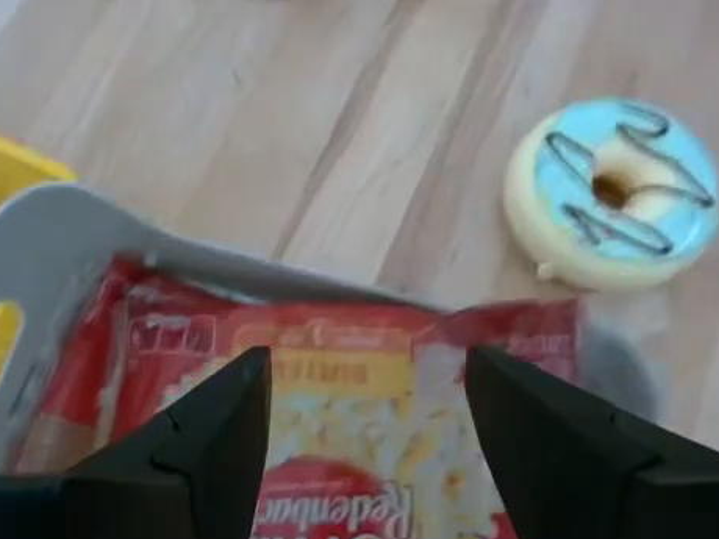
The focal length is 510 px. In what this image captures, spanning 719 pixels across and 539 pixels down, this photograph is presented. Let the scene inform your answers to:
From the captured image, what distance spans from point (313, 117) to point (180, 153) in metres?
0.066

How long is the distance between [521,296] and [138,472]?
0.191 metres

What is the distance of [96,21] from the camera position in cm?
25.6

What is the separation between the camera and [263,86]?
0.247 m

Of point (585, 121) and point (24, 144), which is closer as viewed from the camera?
point (585, 121)

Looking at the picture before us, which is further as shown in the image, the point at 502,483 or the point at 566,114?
the point at 566,114

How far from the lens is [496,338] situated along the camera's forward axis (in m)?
0.154

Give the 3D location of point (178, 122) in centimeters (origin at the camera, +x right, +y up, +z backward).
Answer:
(-8.8, 7.2, -24.1)

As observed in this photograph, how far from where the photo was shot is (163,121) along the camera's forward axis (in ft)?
0.791

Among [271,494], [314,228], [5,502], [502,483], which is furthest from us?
[314,228]

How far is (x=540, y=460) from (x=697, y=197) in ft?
0.559

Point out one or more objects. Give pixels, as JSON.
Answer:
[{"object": "red popcorn bag", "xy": [332, 410]}]

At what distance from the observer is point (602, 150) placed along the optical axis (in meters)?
0.212

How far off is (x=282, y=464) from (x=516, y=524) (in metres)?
0.077

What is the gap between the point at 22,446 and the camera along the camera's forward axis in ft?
0.539

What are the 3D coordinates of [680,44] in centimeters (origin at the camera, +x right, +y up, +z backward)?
(15.4, 10.9, -25.7)

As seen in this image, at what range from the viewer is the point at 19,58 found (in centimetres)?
24.9

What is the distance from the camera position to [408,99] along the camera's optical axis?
0.808ft
